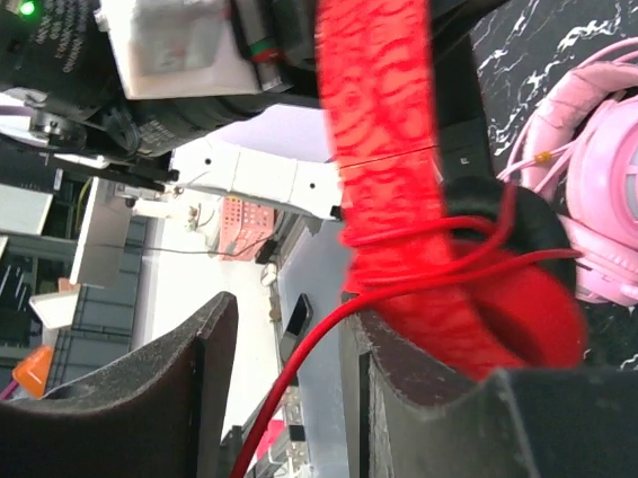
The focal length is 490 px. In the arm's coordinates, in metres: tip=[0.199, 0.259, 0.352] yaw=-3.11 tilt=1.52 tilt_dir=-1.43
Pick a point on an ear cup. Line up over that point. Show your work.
Ear cup: pixel (613, 265)
Spot straight below the gripper: right of the image
Error right in the image ~ -0.040 m
Error up in the image ~ 0.095 m
Image right, in the arm's axes = (cos(yaw), sin(yaw)) = (cos(-3.11), sin(-3.11)) = (-1.000, -0.032)
Image up, in the arm's axes = (-sin(yaw), cos(yaw)) = (0.032, -1.000)
Move = error right * image right + error up * image up = -0.040 * (-1.000, -0.032) + 0.095 * (0.032, -1.000) = (0.043, -0.094) m
Goal = tip + move = (0.199, 0.259) + (0.043, -0.094) = (0.242, 0.165) m
Length of the move = sqrt(0.043**2 + (-0.094)**2) = 0.103 m
Lined up already (within 0.02 m)? 0.103 >= 0.02, so no
